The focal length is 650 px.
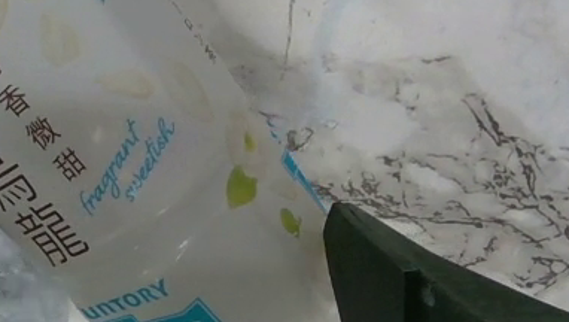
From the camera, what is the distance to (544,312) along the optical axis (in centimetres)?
9.2

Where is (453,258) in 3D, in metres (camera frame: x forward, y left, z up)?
(0.222, -0.053, -0.031)

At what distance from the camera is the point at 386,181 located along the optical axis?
0.674ft

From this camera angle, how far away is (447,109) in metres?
0.20

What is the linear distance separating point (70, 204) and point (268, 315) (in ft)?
0.17

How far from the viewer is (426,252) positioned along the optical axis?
0.381 ft

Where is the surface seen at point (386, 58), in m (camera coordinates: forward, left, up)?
(0.190, -0.028, 0.029)

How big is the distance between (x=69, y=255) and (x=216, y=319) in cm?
3.6

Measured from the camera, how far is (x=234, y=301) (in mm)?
141

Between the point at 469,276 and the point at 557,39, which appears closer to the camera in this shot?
the point at 469,276

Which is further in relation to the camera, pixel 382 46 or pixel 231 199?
pixel 382 46

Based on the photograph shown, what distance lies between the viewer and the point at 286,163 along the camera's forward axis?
5.89 inches

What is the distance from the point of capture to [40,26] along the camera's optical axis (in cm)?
10.8

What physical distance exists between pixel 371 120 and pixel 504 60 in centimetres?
4.1

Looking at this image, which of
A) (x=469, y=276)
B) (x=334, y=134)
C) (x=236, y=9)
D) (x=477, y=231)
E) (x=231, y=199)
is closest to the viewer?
(x=469, y=276)

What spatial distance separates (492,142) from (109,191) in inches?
5.09

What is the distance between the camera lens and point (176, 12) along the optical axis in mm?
129

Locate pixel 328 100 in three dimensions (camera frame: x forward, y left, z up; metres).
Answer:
(0.191, -0.012, 0.018)

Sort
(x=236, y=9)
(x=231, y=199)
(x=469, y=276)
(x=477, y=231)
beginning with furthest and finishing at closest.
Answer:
(x=477, y=231)
(x=236, y=9)
(x=231, y=199)
(x=469, y=276)

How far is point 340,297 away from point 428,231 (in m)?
0.08

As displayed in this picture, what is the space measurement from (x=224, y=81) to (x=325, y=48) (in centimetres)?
5.6

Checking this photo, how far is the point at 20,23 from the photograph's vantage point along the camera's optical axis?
106 mm

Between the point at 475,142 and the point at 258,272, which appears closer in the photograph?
the point at 258,272
